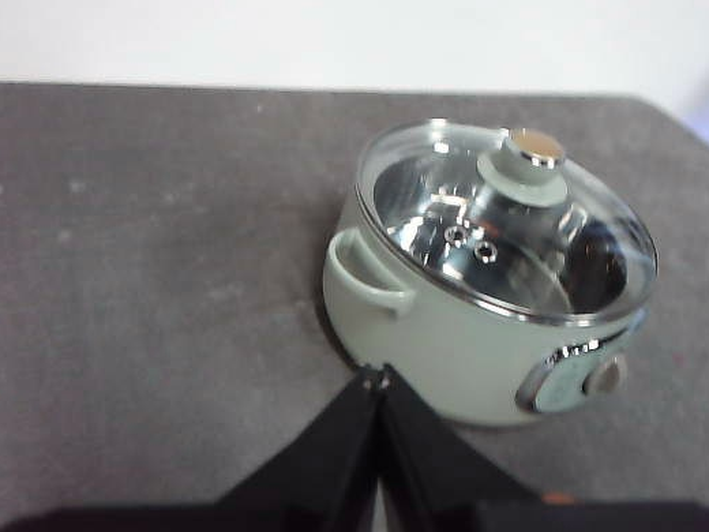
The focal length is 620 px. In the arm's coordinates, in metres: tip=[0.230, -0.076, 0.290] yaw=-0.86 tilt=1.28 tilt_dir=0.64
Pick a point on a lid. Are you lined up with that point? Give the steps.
Lid: pixel (458, 221)
Going straight down, the gripper lands: below the image
Gap right in the image ≈ 0.121 m
Gap up in the image ≈ 0.375 m
Image right, in the arm's axes = (cos(yaw), sin(yaw)) = (cos(-0.86), sin(-0.86)) = (0.652, -0.758)
Image up, in the arm's axes = (-sin(yaw), cos(yaw)) = (0.758, 0.652)
Move = gap right × image right + gap up × image up = 0.121 × (0.652, -0.758) + 0.375 × (0.758, 0.652) = (0.363, 0.153) m
Target = tip + move = (0.230, -0.076) + (0.363, 0.153) = (0.593, 0.077) m
Length of the move = √(0.363² + 0.153²) = 0.394 m
Lined up (within 0.02 m)? 0.394 ≥ 0.02, so no
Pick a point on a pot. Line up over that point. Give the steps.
Pot: pixel (525, 330)
Going straight down, the gripper lands: below the image
Gap right in the image ≈ 0.129 m
Gap up in the image ≈ 0.190 m
Image right, in the arm's axes = (cos(yaw), sin(yaw)) = (cos(-0.86), sin(-0.86)) = (0.652, -0.758)
Image up, in the arm's axes = (-sin(yaw), cos(yaw)) = (0.758, 0.652)
Move = gap right × image right + gap up × image up = 0.129 × (0.652, -0.758) + 0.190 × (0.758, 0.652) = (0.228, 0.026) m
Target = tip + move = (0.230, -0.076) + (0.228, 0.026) = (0.458, -0.050) m
Length of the move = √(0.228² + 0.026²) = 0.229 m
Lined up to begin with (within 0.02 m)? 0.229 ≥ 0.02, so no
